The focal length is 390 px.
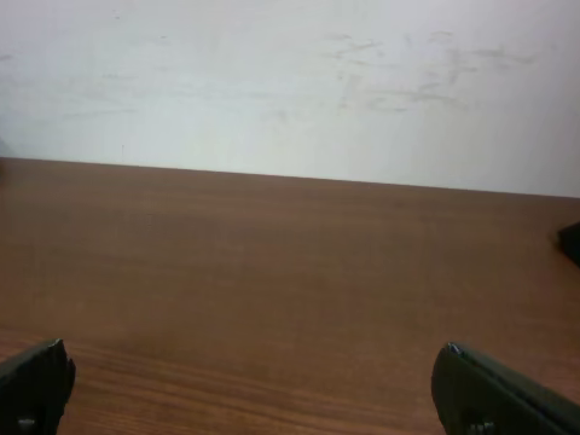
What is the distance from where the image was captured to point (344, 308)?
368 millimetres

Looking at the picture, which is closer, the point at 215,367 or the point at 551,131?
the point at 215,367

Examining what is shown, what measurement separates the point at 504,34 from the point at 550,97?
10.8 centimetres

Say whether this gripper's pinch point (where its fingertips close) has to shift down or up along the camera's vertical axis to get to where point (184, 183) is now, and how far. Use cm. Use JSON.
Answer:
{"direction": "up", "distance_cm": 8.8}

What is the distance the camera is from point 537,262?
45.0 centimetres

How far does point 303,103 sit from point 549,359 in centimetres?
42.3

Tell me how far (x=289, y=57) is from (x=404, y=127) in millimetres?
195

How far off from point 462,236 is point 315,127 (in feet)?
0.84

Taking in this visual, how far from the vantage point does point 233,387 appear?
0.937ft

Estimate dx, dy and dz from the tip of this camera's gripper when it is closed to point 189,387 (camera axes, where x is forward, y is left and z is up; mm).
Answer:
(188, 65, -91)

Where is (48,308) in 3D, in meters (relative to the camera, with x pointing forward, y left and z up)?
(0.342, 0.224, -0.085)

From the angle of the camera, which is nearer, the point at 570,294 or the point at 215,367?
the point at 215,367

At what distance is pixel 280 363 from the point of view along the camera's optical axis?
1.013 ft

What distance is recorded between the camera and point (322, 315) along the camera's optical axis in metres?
0.36

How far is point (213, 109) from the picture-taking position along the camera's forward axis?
1.966ft

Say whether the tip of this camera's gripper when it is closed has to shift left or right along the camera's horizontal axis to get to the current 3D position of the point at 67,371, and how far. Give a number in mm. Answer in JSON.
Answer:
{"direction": "left", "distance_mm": 44}

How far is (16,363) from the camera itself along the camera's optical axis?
0.233 feet

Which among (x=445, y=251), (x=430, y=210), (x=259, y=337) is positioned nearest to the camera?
(x=259, y=337)

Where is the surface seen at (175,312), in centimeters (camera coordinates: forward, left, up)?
(35.0, 10.5, -8.7)

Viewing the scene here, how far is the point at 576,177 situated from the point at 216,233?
52.3 centimetres

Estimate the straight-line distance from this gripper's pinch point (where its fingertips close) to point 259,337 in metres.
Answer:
0.24

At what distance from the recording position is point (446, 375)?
93 millimetres

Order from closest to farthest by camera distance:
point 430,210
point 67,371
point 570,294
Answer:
point 67,371 → point 570,294 → point 430,210

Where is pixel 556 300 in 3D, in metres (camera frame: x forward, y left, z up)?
(0.396, -0.251, -0.079)

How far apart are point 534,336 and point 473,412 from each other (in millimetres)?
322

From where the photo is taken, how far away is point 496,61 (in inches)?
21.15
